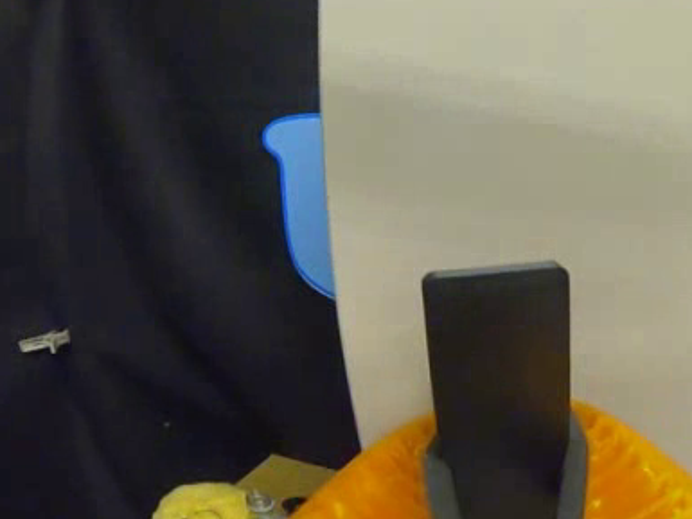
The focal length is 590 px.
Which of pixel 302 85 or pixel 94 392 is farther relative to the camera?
pixel 94 392

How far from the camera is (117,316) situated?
3.225 ft

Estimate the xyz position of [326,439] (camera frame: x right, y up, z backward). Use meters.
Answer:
(-0.047, -0.330, -0.914)

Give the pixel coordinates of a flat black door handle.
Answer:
(493, 354)

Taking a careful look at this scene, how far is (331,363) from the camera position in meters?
0.863

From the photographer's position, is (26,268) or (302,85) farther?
(26,268)

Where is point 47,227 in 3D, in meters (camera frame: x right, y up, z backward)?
(-0.563, 0.040, -1.001)

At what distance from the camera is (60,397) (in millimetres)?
1021

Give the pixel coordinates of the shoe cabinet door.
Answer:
[644, 29]

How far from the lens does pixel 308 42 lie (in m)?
0.741

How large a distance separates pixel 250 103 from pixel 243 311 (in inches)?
13.67

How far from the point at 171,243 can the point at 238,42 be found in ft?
1.176

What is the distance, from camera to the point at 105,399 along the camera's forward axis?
3.411 ft

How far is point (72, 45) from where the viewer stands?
35.46 inches

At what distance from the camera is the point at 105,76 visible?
878 mm

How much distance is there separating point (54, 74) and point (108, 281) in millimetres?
418

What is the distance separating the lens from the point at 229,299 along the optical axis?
892 millimetres

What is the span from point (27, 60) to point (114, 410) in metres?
0.738
